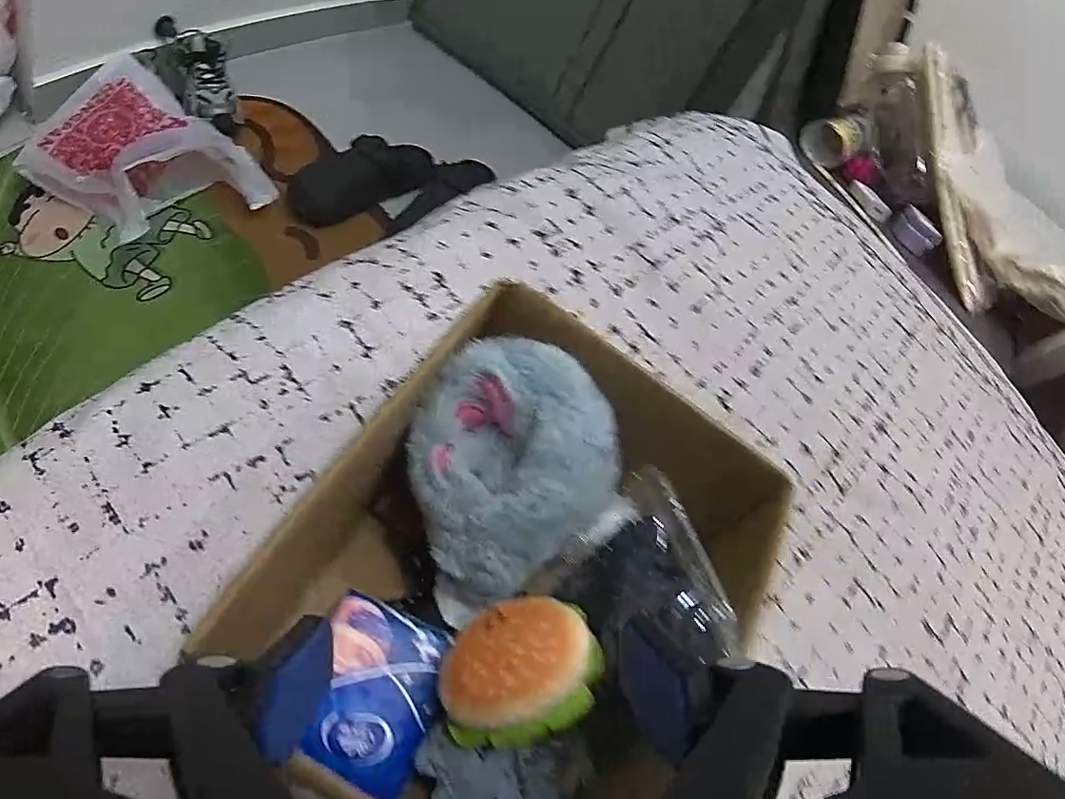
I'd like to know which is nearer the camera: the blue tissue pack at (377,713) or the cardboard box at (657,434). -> The blue tissue pack
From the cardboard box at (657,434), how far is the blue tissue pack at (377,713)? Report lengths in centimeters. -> About 16.5 cm
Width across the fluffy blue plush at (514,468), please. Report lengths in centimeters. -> About 8.0 cm
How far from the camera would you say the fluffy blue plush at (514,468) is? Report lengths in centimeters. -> About 26.4 cm
